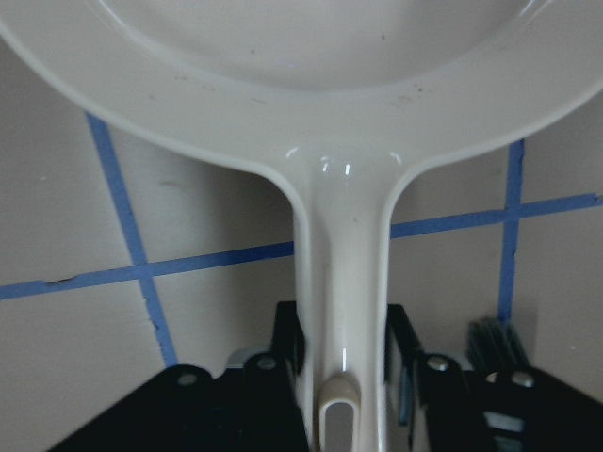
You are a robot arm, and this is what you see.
Of the spot at pixel <139, 121> and the spot at pixel <268, 401>, the more distant from the viewpoint is the spot at pixel <139, 121>.
The real-world distance between the spot at pixel <8, 406> and the spot at pixel <362, 271> is approximately 12.7 inches.
Of the spot at pixel <478, 293> and the spot at pixel <362, 271>, nearest the camera position is the spot at pixel <362, 271>.
